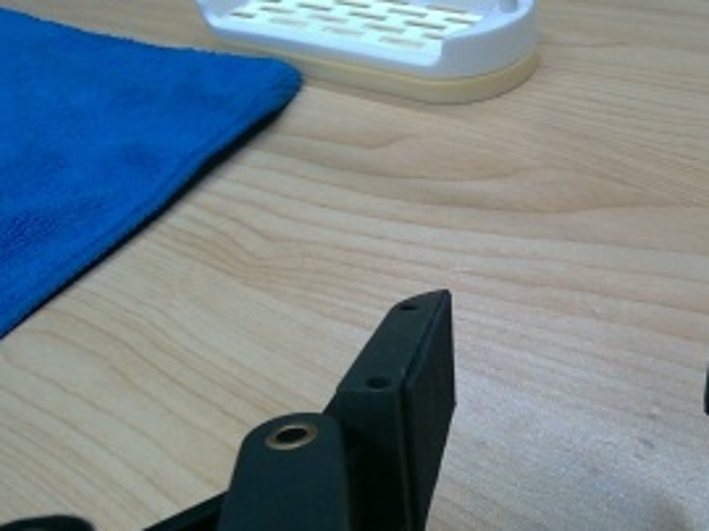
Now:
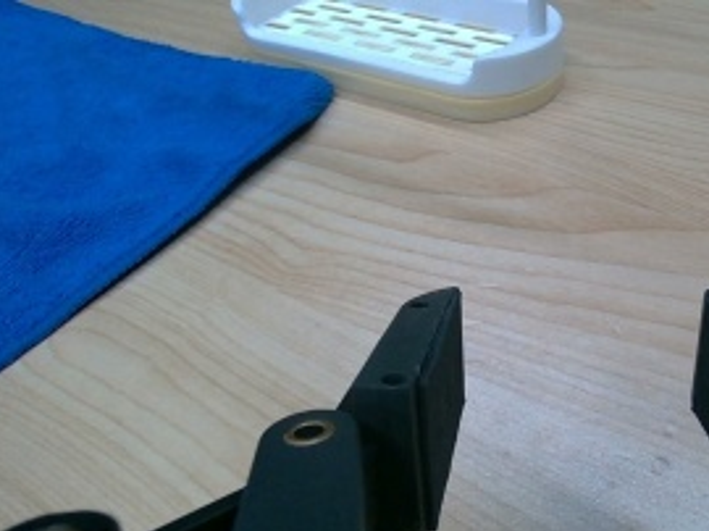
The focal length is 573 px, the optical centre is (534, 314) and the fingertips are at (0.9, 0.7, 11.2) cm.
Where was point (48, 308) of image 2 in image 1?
out of view
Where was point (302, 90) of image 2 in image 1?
[267, 78]
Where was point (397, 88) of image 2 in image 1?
[366, 72]
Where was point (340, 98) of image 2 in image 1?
[307, 85]
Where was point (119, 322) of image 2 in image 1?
[75, 321]
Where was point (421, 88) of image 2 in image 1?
[390, 71]
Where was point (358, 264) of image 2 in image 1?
[327, 253]
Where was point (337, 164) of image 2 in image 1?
[305, 152]
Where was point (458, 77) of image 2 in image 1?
[427, 58]
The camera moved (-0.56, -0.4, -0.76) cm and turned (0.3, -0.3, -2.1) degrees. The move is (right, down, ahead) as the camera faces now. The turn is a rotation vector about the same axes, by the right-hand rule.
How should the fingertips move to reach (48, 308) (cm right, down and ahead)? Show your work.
Same point in image 1: out of view, so can't triangulate
Estimated depth ≈ 17.6 cm
Right of the camera ≈ -15.1 cm
Down from the camera ≈ -0.2 cm
Offset = (right, down, depth) − fingertips = (-15.1, -0.2, 17.6) − (0.9, 0.7, 11.2) = (-16.0, -0.9, 6.4) cm
Between the fingers? no
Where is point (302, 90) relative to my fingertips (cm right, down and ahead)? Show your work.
Same point in image 1: (267, 78)
Lens distortion: small
With the camera's turn undone = (267, 78) rotated by (-0.3, 0.3, 2.1) degrees = (280, 73)
Parallax in x = 280 − 302 = -22 px
Pixels from centre = 280 − 534 = -254 px
Depth = (focal length × move right − pixels from centre × move ahead) / parallax = (573 × (-0.56) − (-254) × (-0.76)) / (-22) = (-320.88 − 193.04) / (-22) = -513.92 / (-22) = 23.4 cm
Right of the camera ≈ -9.6 cm
Down from the camera ≈ -9.3 cm
Offset = (right, down, depth) − fingertips = (-9.6, -9.3, 23.4) − (0.9, 0.7, 11.2) = (-10.5, -10.0, 12.2) cm
Between the fingers? no
